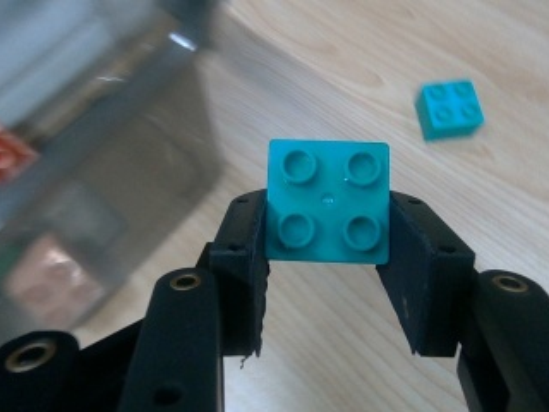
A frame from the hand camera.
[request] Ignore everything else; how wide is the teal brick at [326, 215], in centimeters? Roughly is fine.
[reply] About 3 cm.
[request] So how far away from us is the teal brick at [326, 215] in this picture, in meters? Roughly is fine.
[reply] About 0.10 m.
